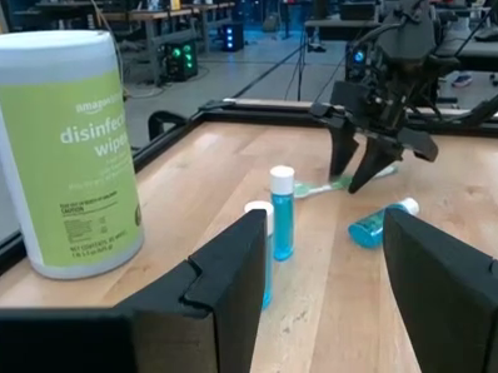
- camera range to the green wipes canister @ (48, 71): 12.3 inches
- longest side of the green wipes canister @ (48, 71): 8.7 inches
